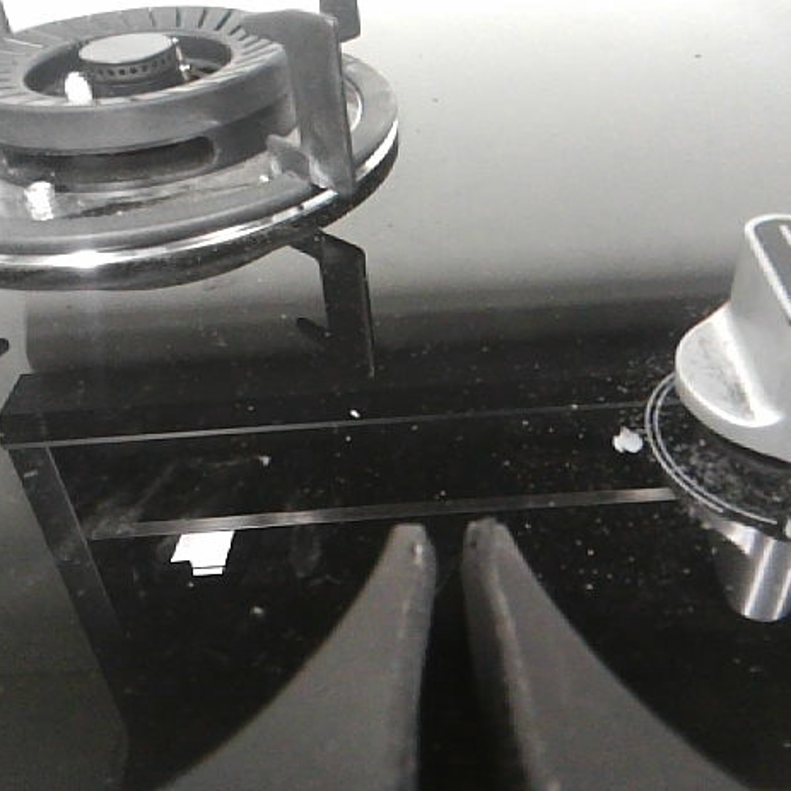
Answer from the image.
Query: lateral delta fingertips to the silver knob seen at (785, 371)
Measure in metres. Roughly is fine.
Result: Right: 0.06 m
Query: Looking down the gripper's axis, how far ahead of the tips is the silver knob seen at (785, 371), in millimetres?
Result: 39 mm
